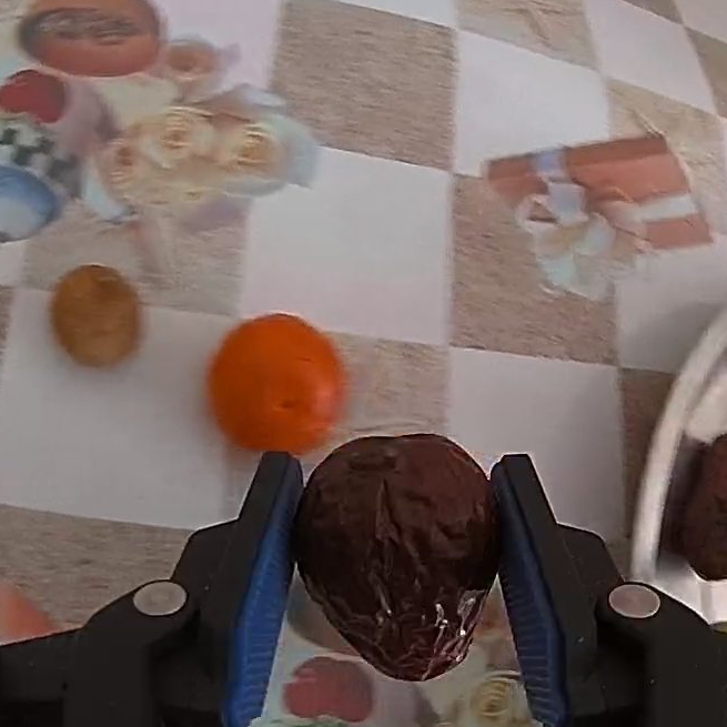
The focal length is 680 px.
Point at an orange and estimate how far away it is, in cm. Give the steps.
Pixel: (274, 373)
Edges: (207, 377), (344, 386)
Span in the image = √((344 - 207)² + (386 - 377)²) = 137 px
True span ≈ 3.5 cm
Distance = focal length · true span / span in the image = 680 · 3.5 / 137 = 17.4 cm
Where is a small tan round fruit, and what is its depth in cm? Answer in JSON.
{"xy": [96, 308], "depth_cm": 16.2}
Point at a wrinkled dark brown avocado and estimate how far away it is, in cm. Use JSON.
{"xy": [397, 518], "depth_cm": 10.1}
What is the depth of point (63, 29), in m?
0.204
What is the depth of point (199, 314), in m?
0.193
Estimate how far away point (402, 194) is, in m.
0.226
